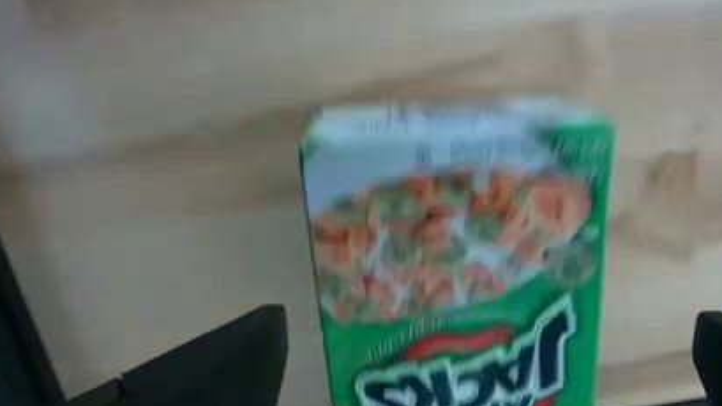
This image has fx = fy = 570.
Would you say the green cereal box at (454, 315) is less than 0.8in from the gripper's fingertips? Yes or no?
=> No.
